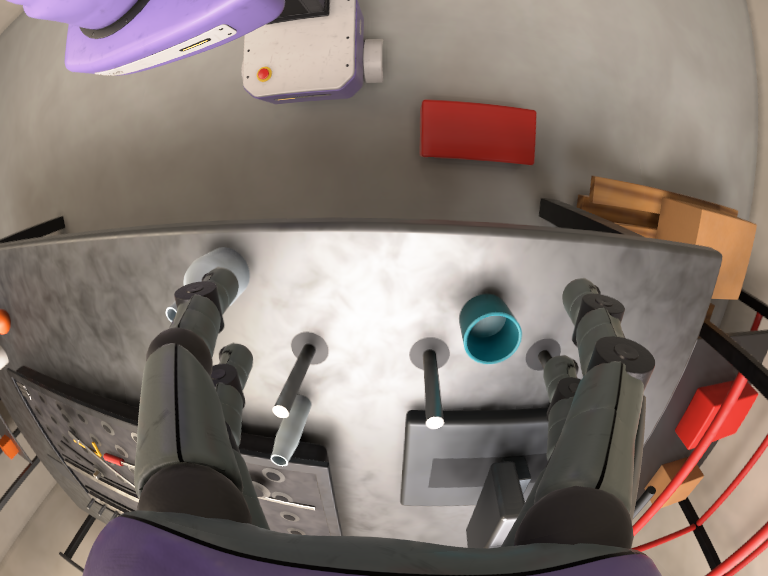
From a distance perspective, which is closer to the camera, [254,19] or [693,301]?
[254,19]

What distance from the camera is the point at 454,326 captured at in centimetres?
47.3

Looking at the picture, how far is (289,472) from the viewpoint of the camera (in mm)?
542

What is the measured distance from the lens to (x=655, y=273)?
41.6 cm

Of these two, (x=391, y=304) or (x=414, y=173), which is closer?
(x=391, y=304)

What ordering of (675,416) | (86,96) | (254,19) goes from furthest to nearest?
(86,96) → (675,416) → (254,19)

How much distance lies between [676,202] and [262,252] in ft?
4.076

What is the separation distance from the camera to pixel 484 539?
401mm

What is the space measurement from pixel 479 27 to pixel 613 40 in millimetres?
547

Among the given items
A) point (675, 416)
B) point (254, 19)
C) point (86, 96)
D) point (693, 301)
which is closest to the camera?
point (254, 19)

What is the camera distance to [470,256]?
0.432m

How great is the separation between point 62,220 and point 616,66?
2.713 m

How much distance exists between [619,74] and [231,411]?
148.6cm

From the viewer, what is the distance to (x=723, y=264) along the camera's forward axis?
74.9 cm

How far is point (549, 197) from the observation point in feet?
3.612

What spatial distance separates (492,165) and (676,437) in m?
1.340

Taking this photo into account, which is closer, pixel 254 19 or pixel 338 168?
pixel 254 19

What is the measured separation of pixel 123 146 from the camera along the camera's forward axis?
3.624 feet

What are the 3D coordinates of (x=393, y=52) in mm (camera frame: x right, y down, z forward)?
(32, -791, 949)

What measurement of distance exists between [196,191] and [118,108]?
620 millimetres

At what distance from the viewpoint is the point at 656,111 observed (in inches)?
35.78

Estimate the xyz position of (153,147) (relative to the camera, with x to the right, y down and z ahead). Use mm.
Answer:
(-967, -589, 1108)

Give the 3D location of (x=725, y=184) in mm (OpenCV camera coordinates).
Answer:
(1611, -488, 959)
